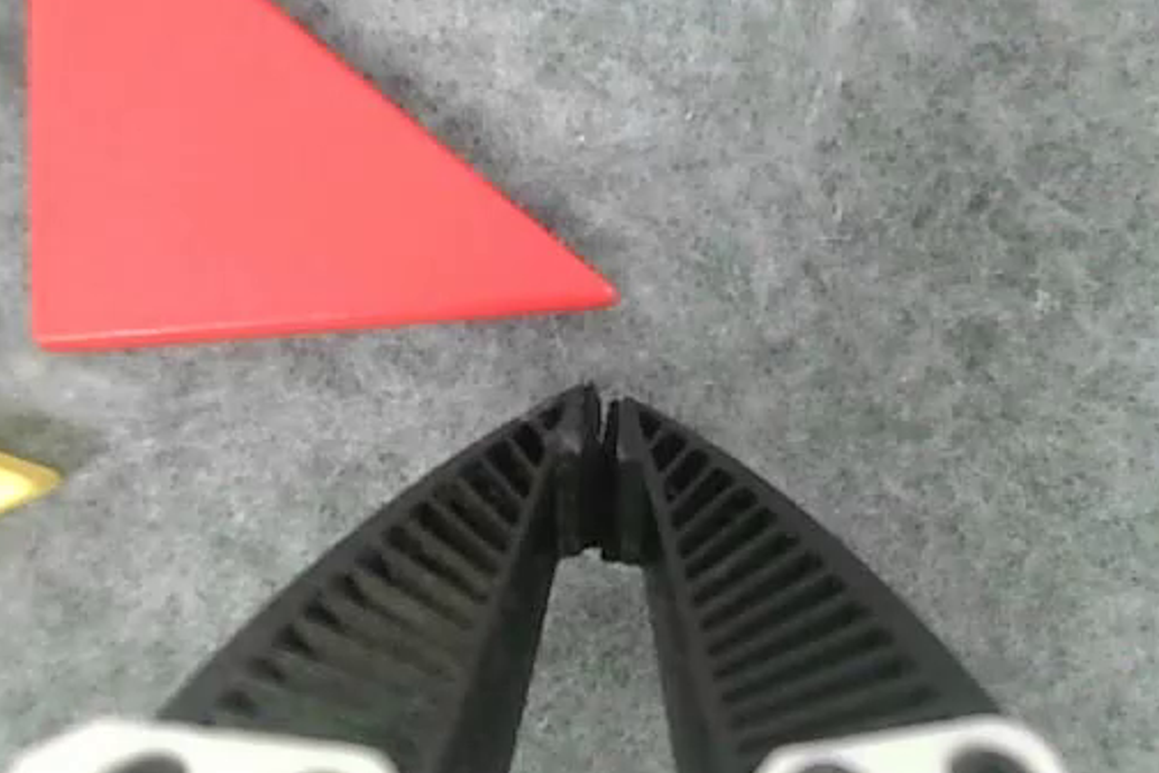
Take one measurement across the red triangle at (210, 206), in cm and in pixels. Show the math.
Physical size: about 4.5 cm
Edge pixels: (90, 351), (336, 56)
Size in the image = sqrt((336 - 90)^2 + (351 - 56)^2) = 384 px
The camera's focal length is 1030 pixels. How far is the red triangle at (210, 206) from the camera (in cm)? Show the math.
Depth = focal length * physical size / size in the image = 1030 * 4.5 / 384 = 12.1 cm
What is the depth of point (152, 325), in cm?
12.2
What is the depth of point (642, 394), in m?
0.137
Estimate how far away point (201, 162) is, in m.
0.124
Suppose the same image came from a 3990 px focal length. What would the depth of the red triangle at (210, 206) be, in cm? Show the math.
Depth = focal length * physical size / size in the image = 3990 * 4.5 / 384 = 46.8 cm
